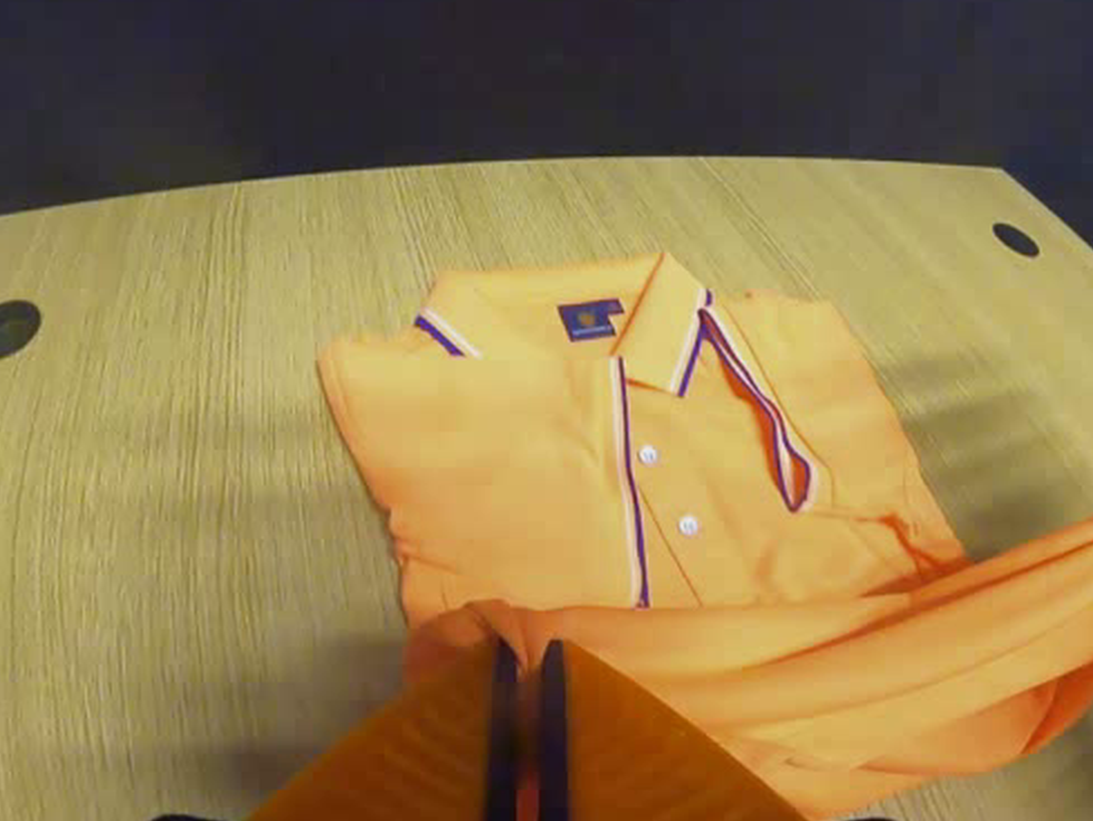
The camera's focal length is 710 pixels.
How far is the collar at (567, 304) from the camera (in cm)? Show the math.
Physical span ≈ 16.5 cm
Edges: (437, 281), (700, 329)
Span in the image = √((700 - 437)² + (329 - 281)²) = 267 px
Distance from the camera = focal length · physical span / span in the image = 710 · 16.5 / 267 = 43.9 cm
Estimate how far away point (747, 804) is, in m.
0.079
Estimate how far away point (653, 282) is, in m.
0.455
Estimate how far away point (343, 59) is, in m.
0.451
